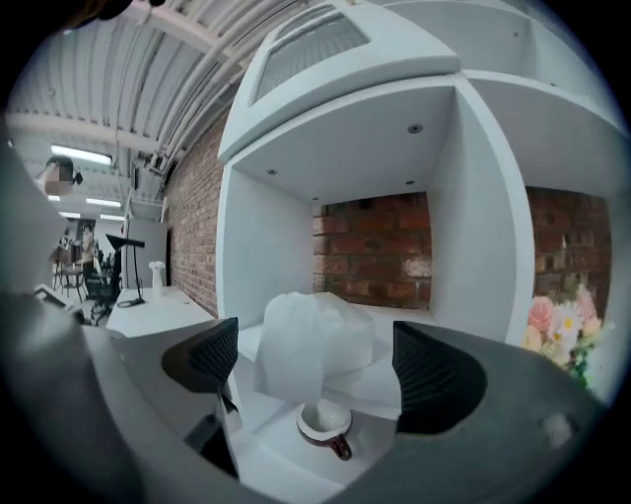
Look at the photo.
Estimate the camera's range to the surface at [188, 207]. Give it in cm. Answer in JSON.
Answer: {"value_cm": 110.7}
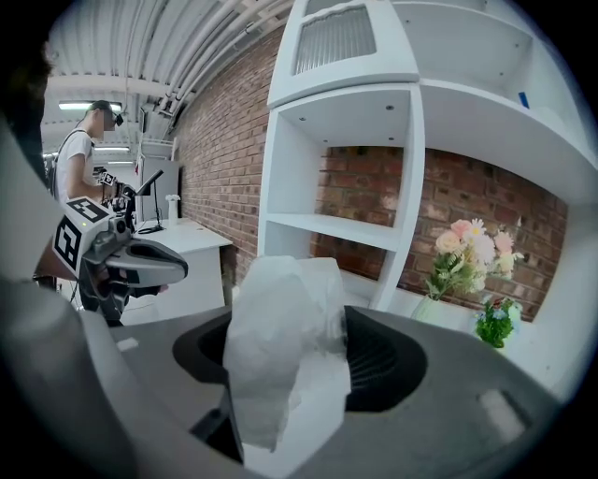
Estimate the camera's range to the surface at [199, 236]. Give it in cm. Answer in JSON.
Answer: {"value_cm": 93.3}
